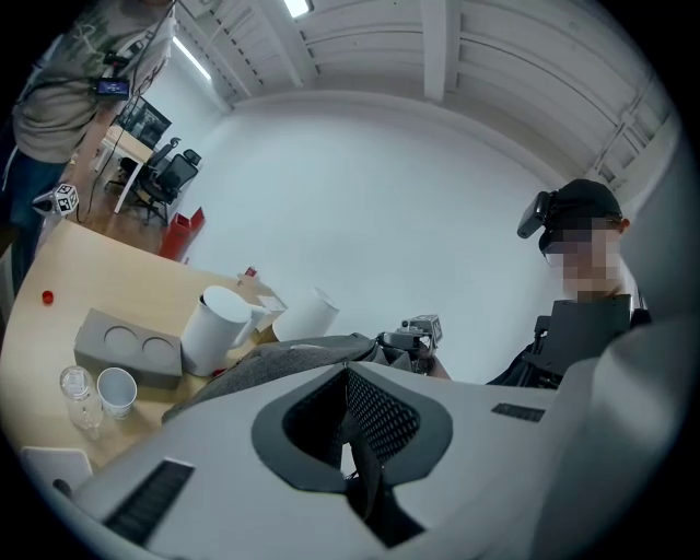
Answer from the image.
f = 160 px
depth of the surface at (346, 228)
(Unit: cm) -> It's 89 cm away.
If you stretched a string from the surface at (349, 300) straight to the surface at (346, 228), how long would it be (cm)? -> Roughly 40 cm in a straight line.
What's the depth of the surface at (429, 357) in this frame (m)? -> Approximately 0.32 m.
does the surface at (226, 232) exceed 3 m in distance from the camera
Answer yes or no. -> no
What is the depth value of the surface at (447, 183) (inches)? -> Roughly 32 in from the viewpoint.
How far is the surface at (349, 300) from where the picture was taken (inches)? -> That's 31 in.
